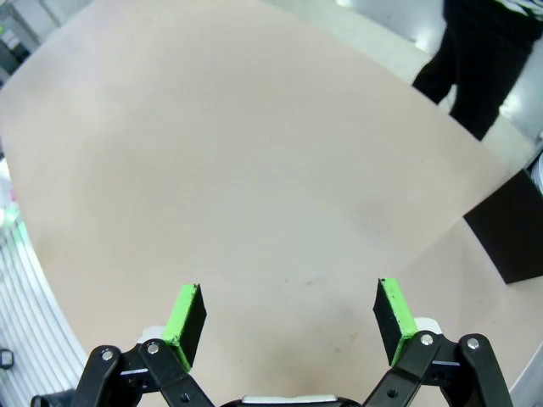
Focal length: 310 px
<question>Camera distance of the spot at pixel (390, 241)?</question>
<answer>I'd say 338 mm.</answer>
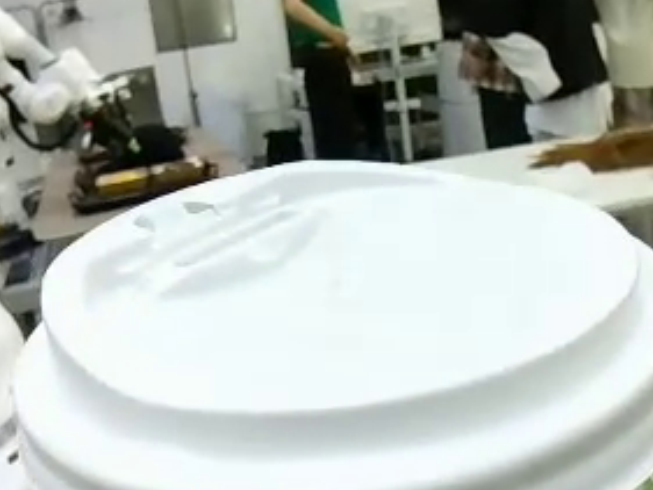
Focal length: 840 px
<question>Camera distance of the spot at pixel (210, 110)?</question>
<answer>I'd say 6433 mm.</answer>
